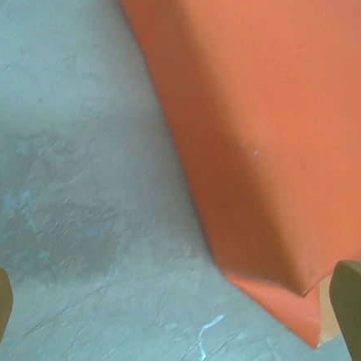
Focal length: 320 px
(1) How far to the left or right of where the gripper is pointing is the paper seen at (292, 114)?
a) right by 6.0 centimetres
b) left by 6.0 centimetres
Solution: a
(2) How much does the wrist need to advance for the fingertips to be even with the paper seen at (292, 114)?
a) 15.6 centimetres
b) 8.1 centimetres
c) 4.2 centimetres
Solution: b
